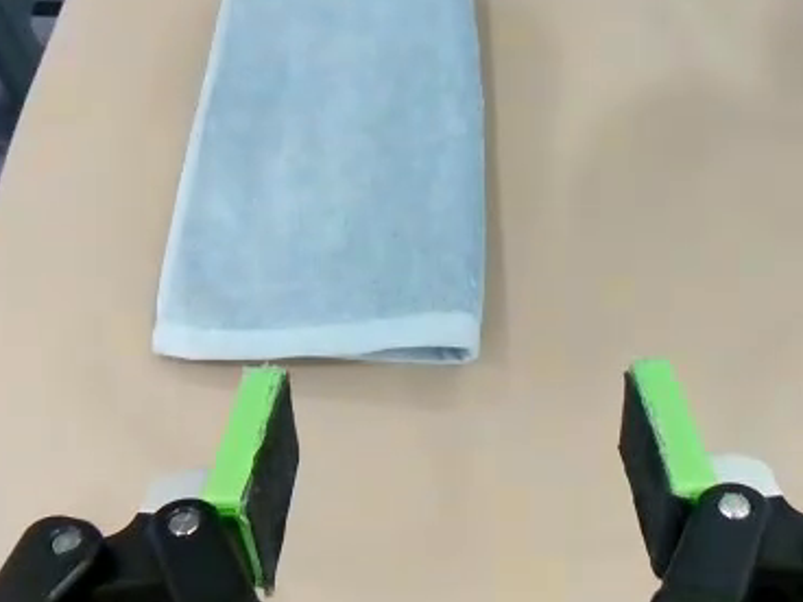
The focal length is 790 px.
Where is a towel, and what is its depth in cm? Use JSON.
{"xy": [326, 232], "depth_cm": 43.8}
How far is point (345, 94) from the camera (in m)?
0.489
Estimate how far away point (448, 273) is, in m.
0.427
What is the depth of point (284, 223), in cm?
43.9
